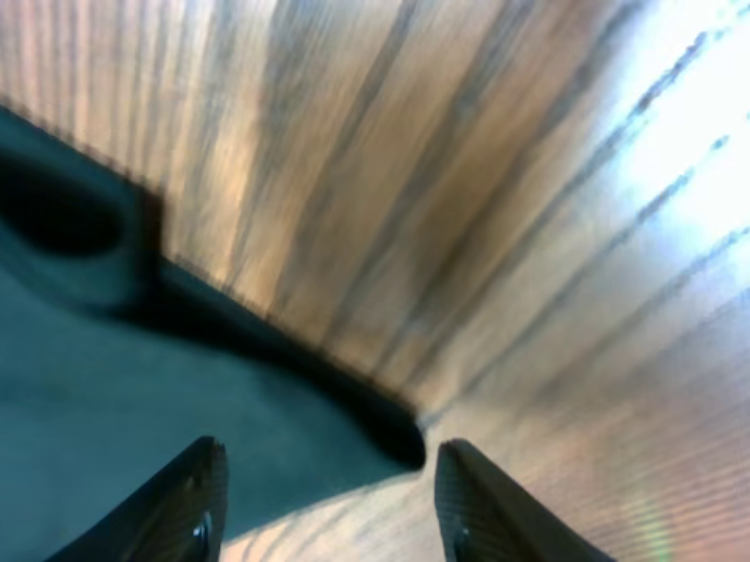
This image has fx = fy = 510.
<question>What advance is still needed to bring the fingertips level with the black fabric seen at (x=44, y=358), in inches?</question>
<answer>Approx. 1.6 inches</answer>
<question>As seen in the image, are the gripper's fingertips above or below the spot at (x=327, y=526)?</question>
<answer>Above</answer>
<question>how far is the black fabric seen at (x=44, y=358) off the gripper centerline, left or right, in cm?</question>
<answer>Left by 7.6 centimeters</answer>
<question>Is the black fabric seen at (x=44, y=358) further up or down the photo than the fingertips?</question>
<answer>Up</answer>
